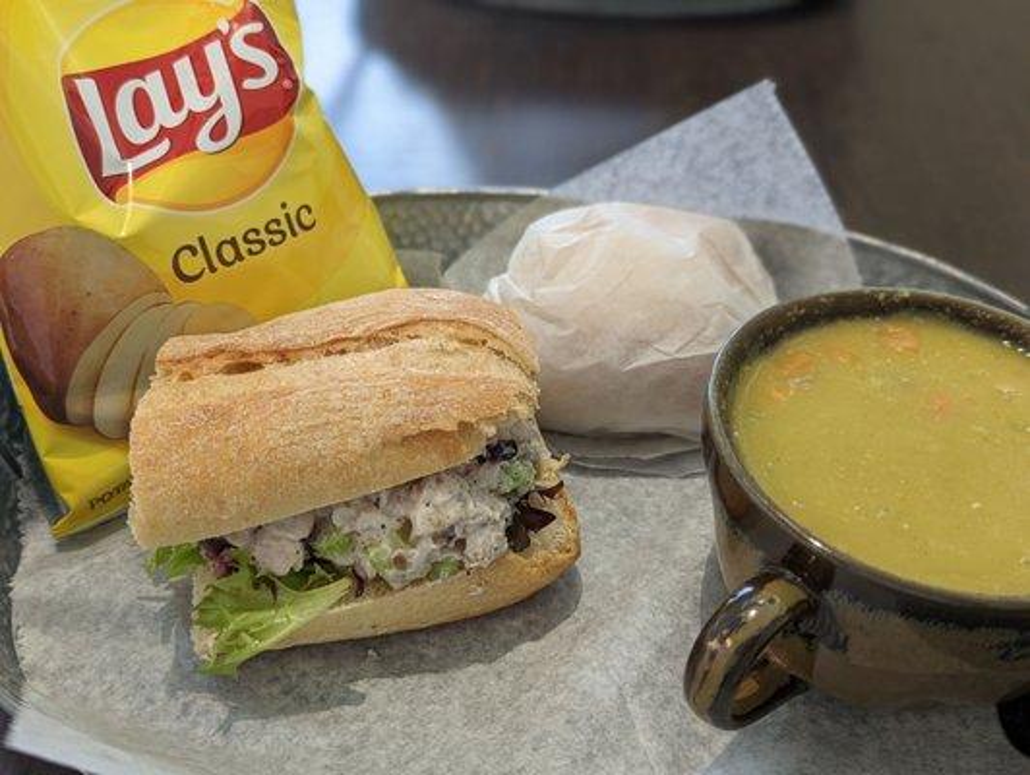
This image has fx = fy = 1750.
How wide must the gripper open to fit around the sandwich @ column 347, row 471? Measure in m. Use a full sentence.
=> The real-world width of the sandwich @ column 347, row 471 is close to 0.11 m.
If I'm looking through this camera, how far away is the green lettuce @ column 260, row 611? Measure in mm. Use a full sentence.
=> In camera coordinates, the green lettuce @ column 260, row 611 has a depth of 468 mm.
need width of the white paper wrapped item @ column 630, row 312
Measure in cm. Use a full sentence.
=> In reality, the white paper wrapped item @ column 630, row 312 is 8 cm wide.
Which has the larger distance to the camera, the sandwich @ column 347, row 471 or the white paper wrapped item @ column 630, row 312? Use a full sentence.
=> As for the sandwich @ column 347, row 471 and the white paper wrapped item @ column 630, row 312, the farther away is the white paper wrapped item.
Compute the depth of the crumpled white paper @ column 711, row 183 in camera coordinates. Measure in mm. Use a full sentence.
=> In camera coordinates, the crumpled white paper @ column 711, row 183 has a depth of 610 mm.
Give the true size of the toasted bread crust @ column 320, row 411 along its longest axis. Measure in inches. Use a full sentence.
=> Measured end to end, the toasted bread crust @ column 320, row 411 is approximately 4 in.
